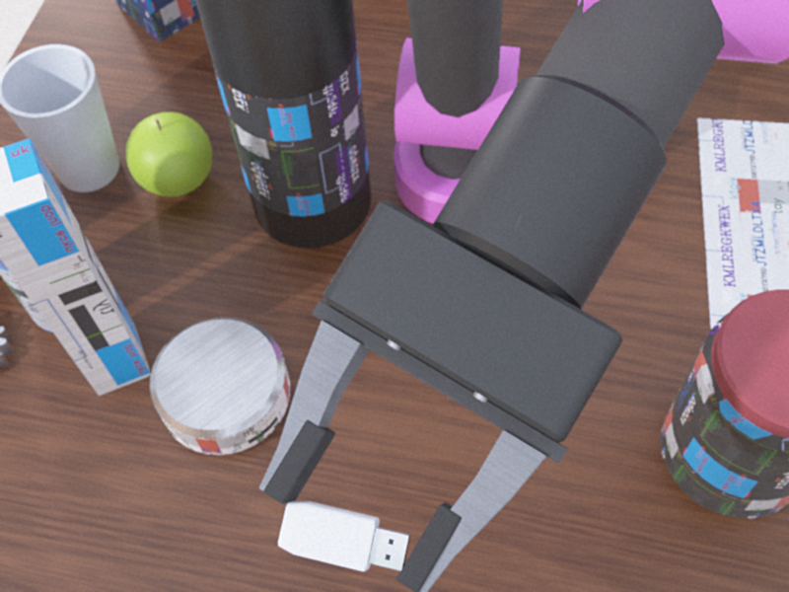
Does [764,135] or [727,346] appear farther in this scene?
[764,135]

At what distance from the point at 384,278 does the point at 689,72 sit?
12.6 centimetres

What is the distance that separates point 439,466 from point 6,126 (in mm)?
443

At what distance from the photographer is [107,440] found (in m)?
0.613

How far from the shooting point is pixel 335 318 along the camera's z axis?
0.335m

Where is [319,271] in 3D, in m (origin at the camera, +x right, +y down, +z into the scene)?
(-0.053, -0.017, 0.673)

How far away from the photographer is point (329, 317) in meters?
0.335

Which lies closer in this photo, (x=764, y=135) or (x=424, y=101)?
(x=424, y=101)

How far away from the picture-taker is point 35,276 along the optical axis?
508 millimetres

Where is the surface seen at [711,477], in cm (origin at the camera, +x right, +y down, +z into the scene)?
(17.9, 10.2, 53.7)

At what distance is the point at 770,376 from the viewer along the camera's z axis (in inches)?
18.73

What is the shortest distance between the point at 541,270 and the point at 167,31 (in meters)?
0.581

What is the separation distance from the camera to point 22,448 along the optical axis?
61.2cm

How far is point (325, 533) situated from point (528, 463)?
0.074 meters

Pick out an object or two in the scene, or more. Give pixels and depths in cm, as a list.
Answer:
- cup (68, 128): 64.9 cm
- can (220, 385): 59.1 cm

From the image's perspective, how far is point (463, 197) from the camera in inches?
12.70

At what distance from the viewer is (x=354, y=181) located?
64.6 centimetres

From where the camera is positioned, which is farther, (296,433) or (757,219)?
(757,219)
